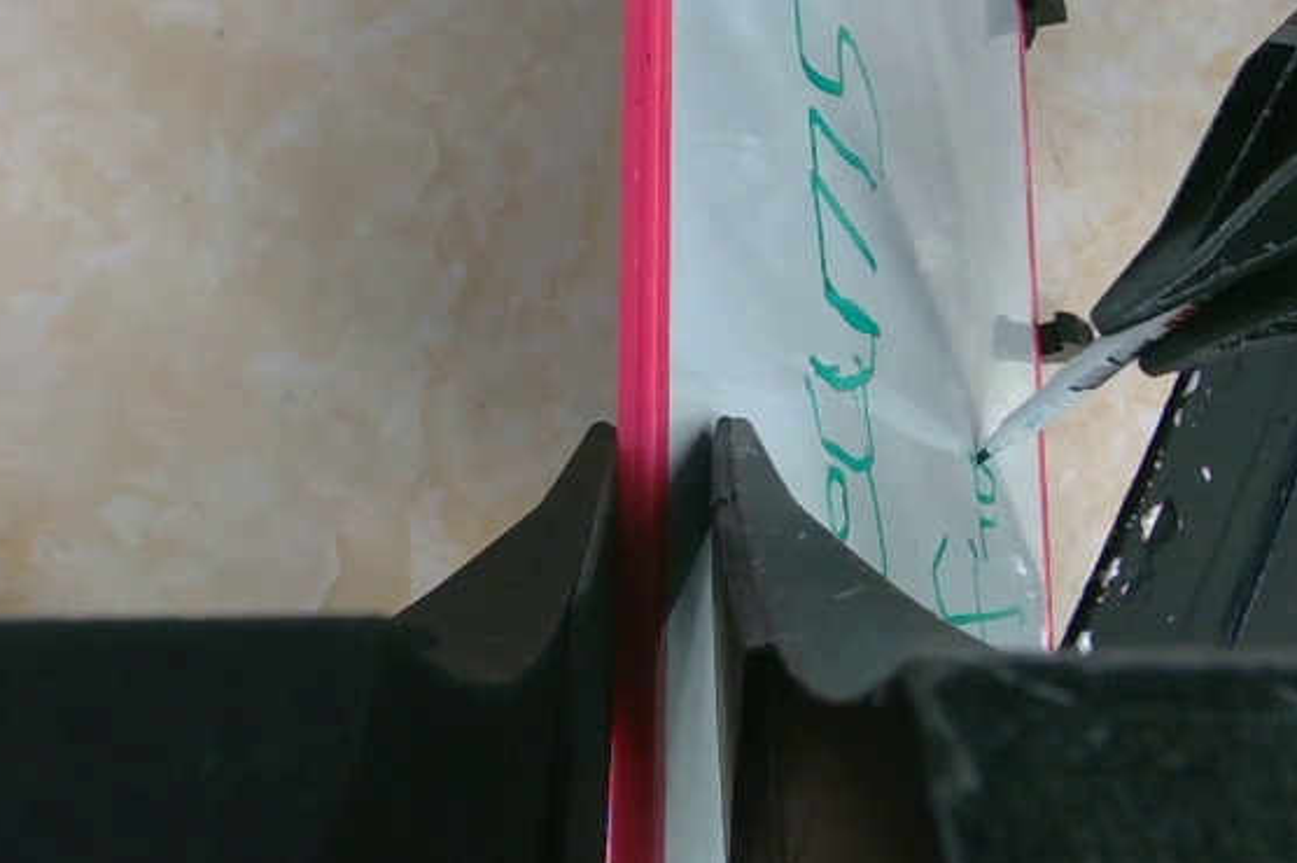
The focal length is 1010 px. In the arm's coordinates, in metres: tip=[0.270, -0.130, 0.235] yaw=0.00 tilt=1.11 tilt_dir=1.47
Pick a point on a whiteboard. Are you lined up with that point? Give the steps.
Whiteboard: pixel (847, 332)
Where the gripper would land if lowered vertically: (670, 446)
Gap right in the picture ≈ 0.045 m
Gap up in the picture ≈ 0.028 m
Picture right, in the arm's axes = (cos(yaw), sin(yaw)) = (cos(0.00), sin(0.00)) = (1.000, 0.000)
Picture up, in the arm's axes = (-sin(yaw), cos(yaw)) = (0.000, 1.000)
Move = gap right · picture right + gap up · picture up = 0.045 · (1.000, 0.000) + 0.028 · (0.000, 1.000) = (0.045, 0.028) m
Goal = tip + move = (0.270, -0.130) + (0.045, 0.028) = (0.315, -0.102) m
Distance to move = √(0.045² + 0.028²) = 0.053 m
Lined up (within 0.02 m)? 0.053 ≥ 0.02, so no
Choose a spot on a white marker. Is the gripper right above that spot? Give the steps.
White marker: pixel (1109, 355)
Where the gripper would land if lowered vertically: (670, 446)
Gap right in the picture ≈ 0.131 m
Gap up in the picture ≈ 0.034 m
Picture right, in the arm's axes = (cos(yaw), sin(yaw)) = (cos(0.00), sin(0.00)) = (1.000, 0.000)
Picture up, in the arm's axes = (-sin(yaw), cos(yaw)) = (0.000, 1.000)
Move = gap right · picture right + gap up · picture up = 0.131 · (1.000, 0.000) + 0.034 · (0.000, 1.000) = (0.131, 0.034) m
Goal = tip + move = (0.270, -0.130) + (0.131, 0.034) = (0.401, -0.096) m
Distance to move = √(0.131² + 0.034²) = 0.135 m
Lined up (within 0.02 m)? 0.135 ≥ 0.02, so no
